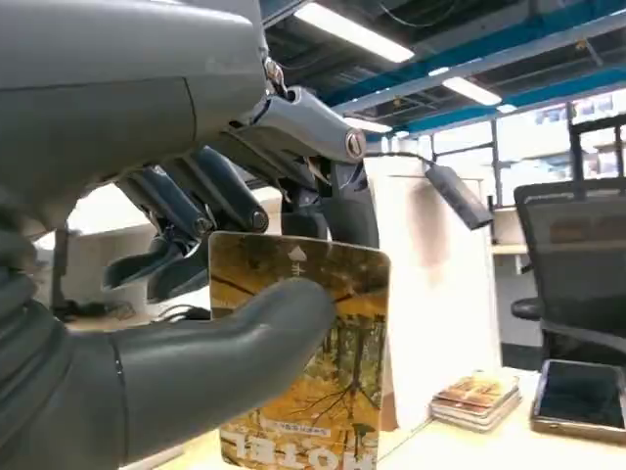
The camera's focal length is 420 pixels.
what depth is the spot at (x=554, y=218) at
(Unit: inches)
The distance from the camera to the spot at (x=554, y=218) is 38.3 inches.
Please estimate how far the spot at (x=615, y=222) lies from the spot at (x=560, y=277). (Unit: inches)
In the real scene, the spot at (x=615, y=222) and the spot at (x=560, y=277) are separated by 8.1 inches, point to point.
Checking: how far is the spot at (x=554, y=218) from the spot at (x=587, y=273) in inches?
In the real scene, the spot at (x=554, y=218) and the spot at (x=587, y=273) are separated by 5.7 inches, point to point.
